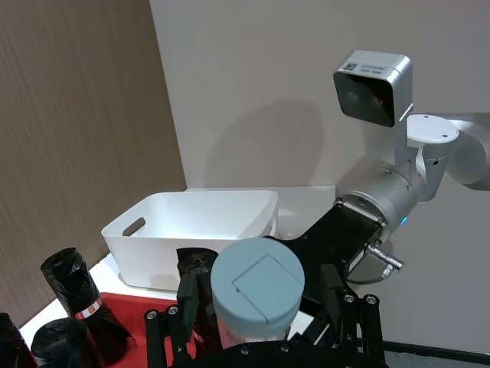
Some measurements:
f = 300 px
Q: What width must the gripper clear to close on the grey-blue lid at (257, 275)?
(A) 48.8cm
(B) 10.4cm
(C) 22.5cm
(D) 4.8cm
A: (D)
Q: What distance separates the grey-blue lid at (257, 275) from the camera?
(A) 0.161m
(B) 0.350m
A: (A)
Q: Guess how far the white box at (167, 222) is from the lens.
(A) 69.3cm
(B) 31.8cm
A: (A)
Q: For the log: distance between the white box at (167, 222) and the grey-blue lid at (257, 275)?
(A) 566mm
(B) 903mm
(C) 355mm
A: (A)
